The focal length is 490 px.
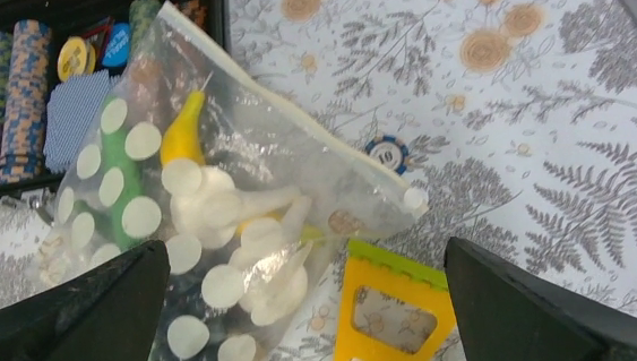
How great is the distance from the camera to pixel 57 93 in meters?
0.498

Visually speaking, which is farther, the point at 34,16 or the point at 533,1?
the point at 34,16

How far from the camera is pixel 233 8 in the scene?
1.654ft

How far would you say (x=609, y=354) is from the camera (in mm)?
71

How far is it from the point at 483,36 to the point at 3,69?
19.15 inches

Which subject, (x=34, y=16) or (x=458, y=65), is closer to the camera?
(x=458, y=65)

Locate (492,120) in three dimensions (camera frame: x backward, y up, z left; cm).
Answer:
(-40.4, 4.9, -14.3)

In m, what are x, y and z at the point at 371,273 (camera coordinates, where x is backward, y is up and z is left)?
(-0.381, -0.072, -0.041)

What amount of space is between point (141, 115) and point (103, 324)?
302 millimetres

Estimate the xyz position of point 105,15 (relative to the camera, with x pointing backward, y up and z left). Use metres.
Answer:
(-0.515, 0.175, 0.226)

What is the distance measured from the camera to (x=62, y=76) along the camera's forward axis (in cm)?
51.1

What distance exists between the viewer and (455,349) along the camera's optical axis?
1.195 feet

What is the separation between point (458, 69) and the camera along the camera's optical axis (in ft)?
1.391

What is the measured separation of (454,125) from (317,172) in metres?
0.123

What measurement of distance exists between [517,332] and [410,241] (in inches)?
11.64

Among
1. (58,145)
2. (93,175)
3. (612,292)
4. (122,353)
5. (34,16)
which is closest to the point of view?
(122,353)

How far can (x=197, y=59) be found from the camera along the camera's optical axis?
392 millimetres

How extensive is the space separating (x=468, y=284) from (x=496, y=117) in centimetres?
30.3

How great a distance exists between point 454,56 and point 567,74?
0.299 feet

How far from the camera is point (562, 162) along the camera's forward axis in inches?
15.02

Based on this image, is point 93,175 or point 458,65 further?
point 458,65

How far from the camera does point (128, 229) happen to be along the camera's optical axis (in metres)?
0.347

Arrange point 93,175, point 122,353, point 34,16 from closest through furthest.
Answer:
1. point 122,353
2. point 93,175
3. point 34,16
